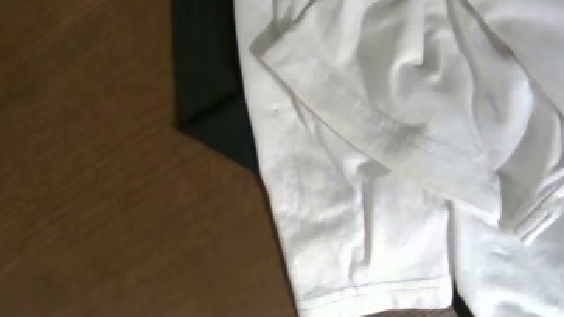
[request] Tell me the distance between the camera and the spot at <114, 56>. Roughly is fine. Don't use digits.
[reply] twenty-seven centimetres
[request] What depth does the camera see the spot at <429, 83> at? Roughly is fine. Don't use digits.
[reply] twenty-five centimetres
[request] How far back from the lens is the spot at <314, 173>? Roughly is fine. Don't use digits.
[reply] twenty-seven centimetres
[request] I'd like to know the distance between the spot at <114, 56> and the spot at <254, 52>. Roughly is fine. Don't use digits.
[reply] eight centimetres
[request] For this image, determine the depth of the spot at <513, 311>. Roughly is fine. Don't use digits.
[reply] twenty-seven centimetres
[request] How much distance lies between the spot at <409, 190> and the spot at <314, 173>, point to point? Roughly is fine. Don't use digits.
[reply] five centimetres
